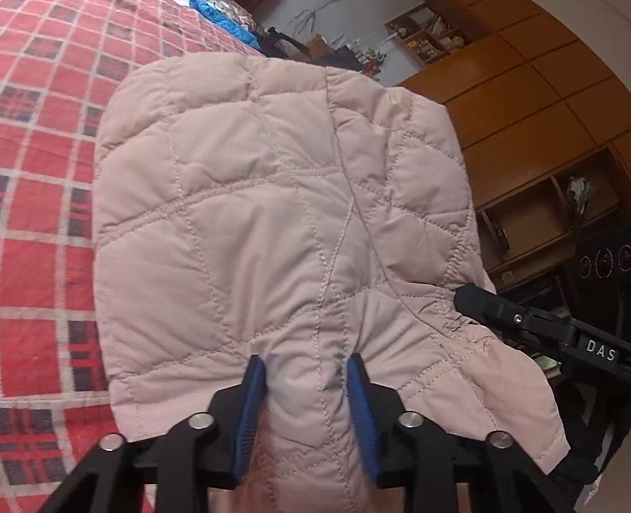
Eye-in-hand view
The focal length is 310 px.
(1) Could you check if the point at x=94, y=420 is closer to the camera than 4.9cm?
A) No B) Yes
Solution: A
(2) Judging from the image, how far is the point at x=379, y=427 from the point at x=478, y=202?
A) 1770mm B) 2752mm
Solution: A
